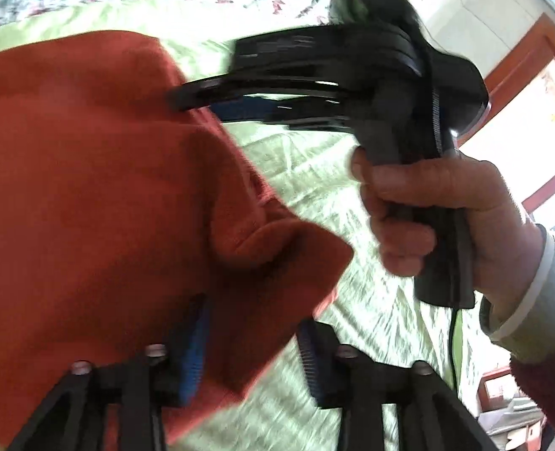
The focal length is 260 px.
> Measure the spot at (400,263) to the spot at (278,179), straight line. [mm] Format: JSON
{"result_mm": 126}
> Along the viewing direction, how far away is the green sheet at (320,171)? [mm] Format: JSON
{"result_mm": 244}
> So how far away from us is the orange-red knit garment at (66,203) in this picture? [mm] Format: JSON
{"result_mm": 99}
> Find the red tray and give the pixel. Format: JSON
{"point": null}
